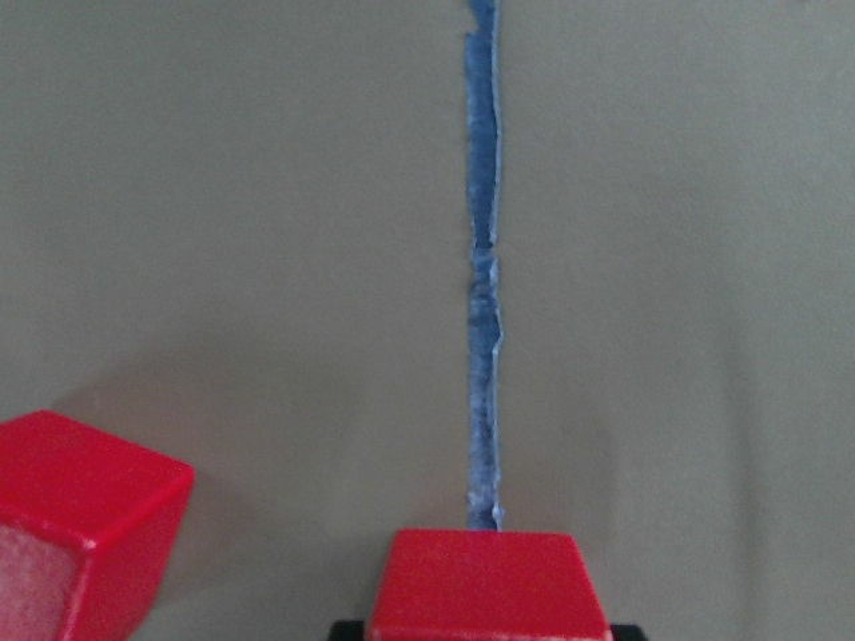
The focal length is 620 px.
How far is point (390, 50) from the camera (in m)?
0.163
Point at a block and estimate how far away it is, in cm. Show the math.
Location: (456, 584)
Edge pixels: (381, 585), (592, 585)
Apparent size = 592 - 381 = 211 px
True size: about 4.7 cm
Depth = focal length * true size / apparent size = 620 * 4.7 / 211 = 13.8 cm
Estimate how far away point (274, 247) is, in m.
0.169
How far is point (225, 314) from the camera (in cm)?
17.2
